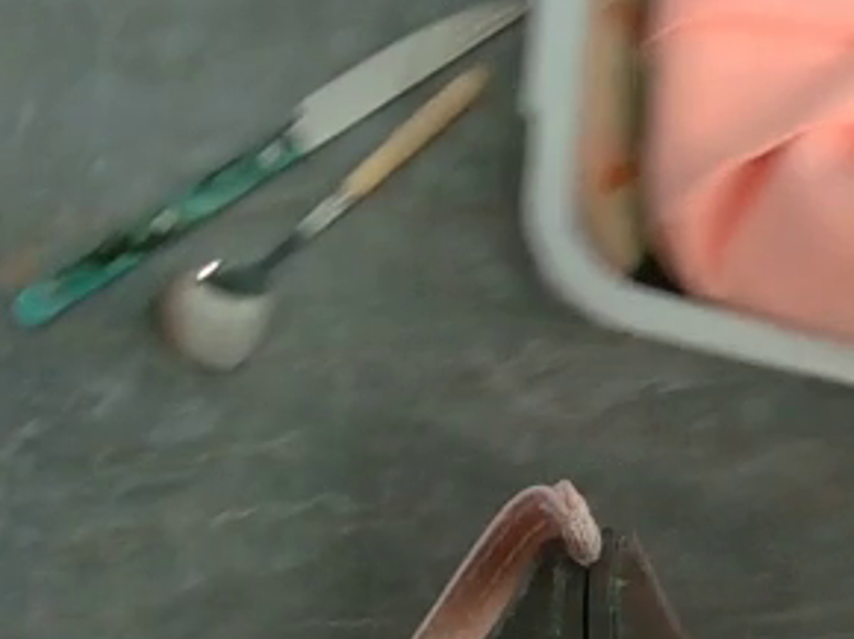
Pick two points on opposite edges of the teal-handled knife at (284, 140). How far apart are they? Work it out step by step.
True size ~ 22.4 cm
Opposite edges: (13, 317), (502, 0)
Size in pixels = sqrt((502 - 13)**2 + (317 - 0)**2) = 583 px
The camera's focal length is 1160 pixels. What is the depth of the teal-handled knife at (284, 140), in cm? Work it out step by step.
Distance from the camera = focal length * true size / size in pixels = 1160 * 22.4 / 583 = 44.6 cm
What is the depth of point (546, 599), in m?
0.123
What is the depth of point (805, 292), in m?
0.371
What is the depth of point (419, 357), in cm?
43.6
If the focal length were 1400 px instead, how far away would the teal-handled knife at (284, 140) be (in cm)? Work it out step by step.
Distance from the camera = focal length * true size / size in pixels = 1400 * 22.4 / 583 = 53.8 cm
